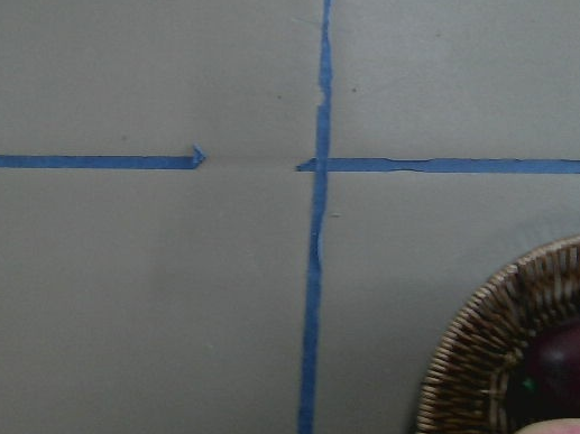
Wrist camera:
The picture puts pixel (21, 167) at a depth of forty centimetres.
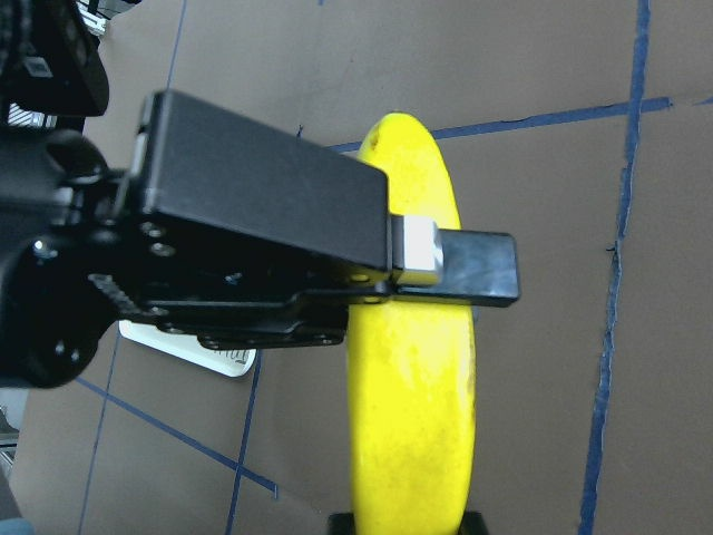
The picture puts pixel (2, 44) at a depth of twelve centimetres.
